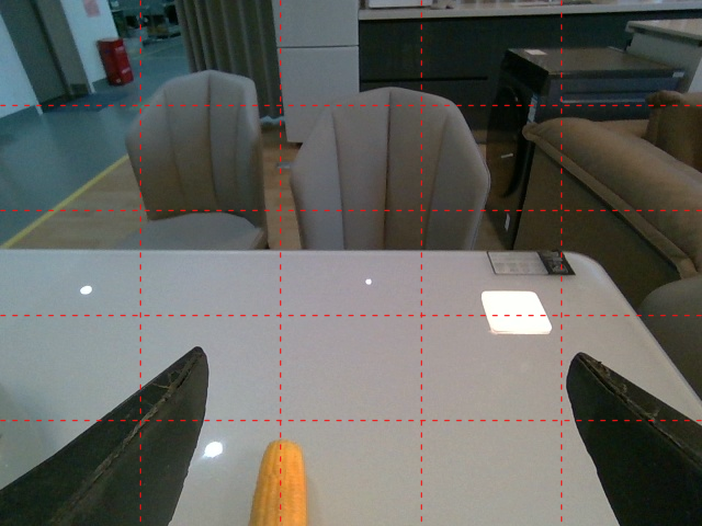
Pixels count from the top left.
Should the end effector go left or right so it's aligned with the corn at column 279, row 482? Left
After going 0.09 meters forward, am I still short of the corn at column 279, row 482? Yes
